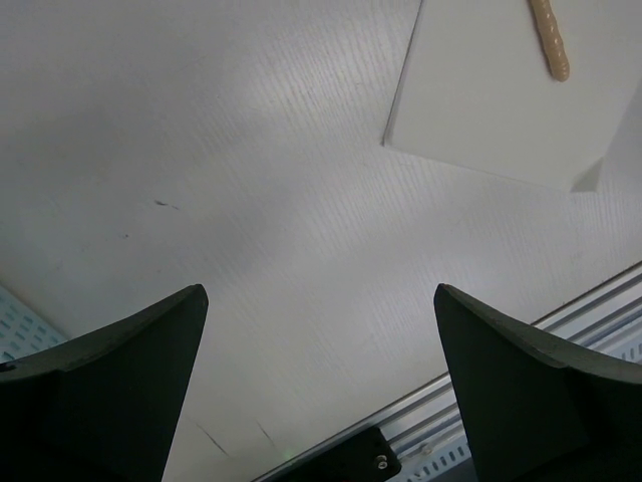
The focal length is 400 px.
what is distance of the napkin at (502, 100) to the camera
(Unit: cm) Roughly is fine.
29 cm.
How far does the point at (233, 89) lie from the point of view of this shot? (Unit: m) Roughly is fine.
0.24 m.
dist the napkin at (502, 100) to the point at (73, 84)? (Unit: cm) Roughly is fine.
28 cm.
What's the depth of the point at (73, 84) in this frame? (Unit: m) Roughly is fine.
0.22 m.
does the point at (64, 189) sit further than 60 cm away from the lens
No.
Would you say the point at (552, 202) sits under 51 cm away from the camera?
Yes.
